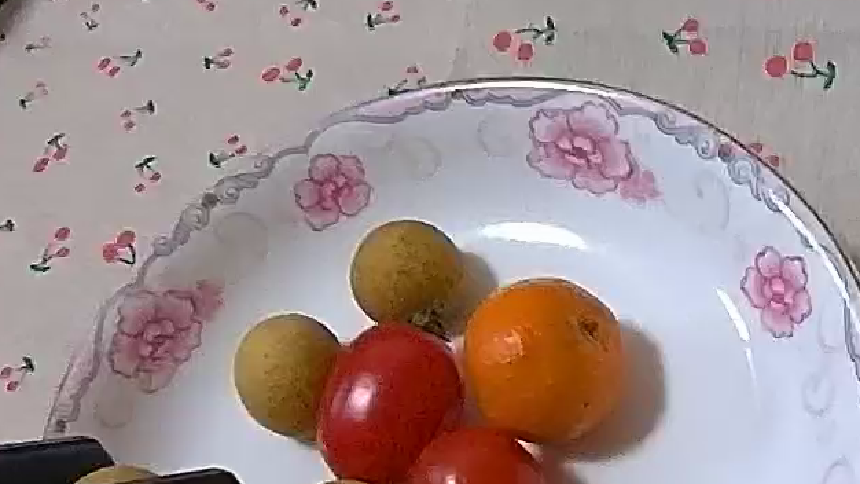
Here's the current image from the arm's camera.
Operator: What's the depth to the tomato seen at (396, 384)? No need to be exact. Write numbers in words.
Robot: Twenty-one centimetres
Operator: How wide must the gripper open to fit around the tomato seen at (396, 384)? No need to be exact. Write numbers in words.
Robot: Three centimetres
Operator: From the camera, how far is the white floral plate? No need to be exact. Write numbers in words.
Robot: Twenty-one centimetres
